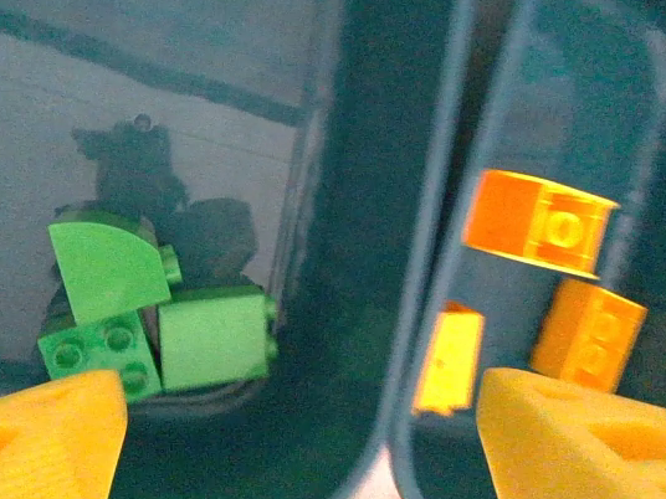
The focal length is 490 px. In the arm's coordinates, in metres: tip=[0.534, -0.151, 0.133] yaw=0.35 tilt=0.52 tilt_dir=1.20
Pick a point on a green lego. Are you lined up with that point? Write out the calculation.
Green lego: at (218, 340)
Where the gripper would land: (213, 294)
Offset right in the picture ≈ 0.001 m
Offset up in the picture ≈ -0.017 m
Picture right, in the arm's axes = (cos(yaw), sin(yaw)) = (cos(0.35), sin(0.35)) = (0.939, 0.343)
Picture up, in the arm's axes = (-sin(yaw), cos(yaw)) = (-0.343, 0.939)
Move = offset right × picture right + offset up × picture up = 0.001 × (0.939, 0.343) + (-0.017) × (-0.343, 0.939) = (0.007, -0.016) m
Goal = tip + move = (0.534, -0.151) + (0.007, -0.016) = (0.541, -0.167) m
Distance to move = √(0.007² + (-0.016)²) = 0.017 m
Lined up (within 0.02 m)? 0.017 < 0.02, so yes
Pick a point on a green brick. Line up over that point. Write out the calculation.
Green brick: at (112, 268)
Where the gripper would land: (213, 294)
Offset right in the picture ≈ -0.034 m
Offset up in the picture ≈ 0.015 m
Picture right, in the arm's axes = (cos(yaw), sin(yaw)) = (cos(0.35), sin(0.35)) = (0.939, 0.343)
Picture up, in the arm's axes = (-sin(yaw), cos(yaw)) = (-0.343, 0.939)
Move = offset right × picture right + offset up × picture up = -0.034 × (0.939, 0.343) + 0.015 × (-0.343, 0.939) = (-0.037, 0.002) m
Goal = tip + move = (0.534, -0.151) + (-0.037, 0.002) = (0.497, -0.149) m
Distance to move = √((-0.037)² + 0.002²) = 0.037 m
Lined up to begin with (within 0.02 m)? 0.037 ≥ 0.02, so no
